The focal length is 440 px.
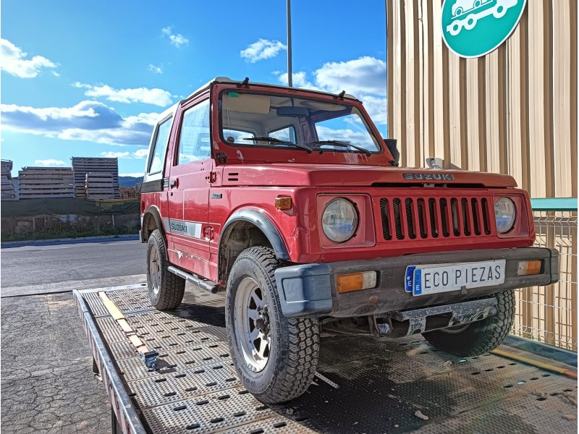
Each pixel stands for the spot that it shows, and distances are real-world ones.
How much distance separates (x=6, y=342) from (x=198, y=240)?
2757mm

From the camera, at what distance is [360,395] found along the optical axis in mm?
2447

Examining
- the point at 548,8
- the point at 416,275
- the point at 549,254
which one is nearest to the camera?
the point at 416,275

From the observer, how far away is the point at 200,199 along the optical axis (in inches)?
135

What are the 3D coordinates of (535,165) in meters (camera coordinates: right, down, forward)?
(2.34, -0.49, 4.15)

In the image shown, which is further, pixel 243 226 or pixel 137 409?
pixel 243 226

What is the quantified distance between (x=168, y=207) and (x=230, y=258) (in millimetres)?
1515

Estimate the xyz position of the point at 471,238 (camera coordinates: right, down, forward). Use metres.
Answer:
(1.05, 0.12, 2.53)

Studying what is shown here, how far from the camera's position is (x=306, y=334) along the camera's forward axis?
7.26 feet

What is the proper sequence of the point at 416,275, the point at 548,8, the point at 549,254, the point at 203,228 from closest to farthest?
the point at 416,275 → the point at 549,254 → the point at 203,228 → the point at 548,8

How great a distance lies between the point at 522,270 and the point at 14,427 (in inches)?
135

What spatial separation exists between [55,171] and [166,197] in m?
20.5

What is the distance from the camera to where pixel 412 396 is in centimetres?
238

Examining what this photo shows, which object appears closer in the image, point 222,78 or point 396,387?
point 396,387

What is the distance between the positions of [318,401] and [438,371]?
826 millimetres

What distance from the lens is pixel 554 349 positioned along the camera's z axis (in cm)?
298

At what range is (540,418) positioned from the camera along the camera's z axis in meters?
2.12

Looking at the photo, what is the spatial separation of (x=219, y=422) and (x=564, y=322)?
3391 millimetres

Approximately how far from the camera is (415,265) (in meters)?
2.23

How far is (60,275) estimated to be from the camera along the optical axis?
8617 millimetres

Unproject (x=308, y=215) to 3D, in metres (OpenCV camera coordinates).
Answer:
(0.09, -0.01, 2.11)

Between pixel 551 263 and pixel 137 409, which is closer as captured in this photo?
pixel 137 409

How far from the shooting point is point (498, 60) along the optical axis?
4.48m
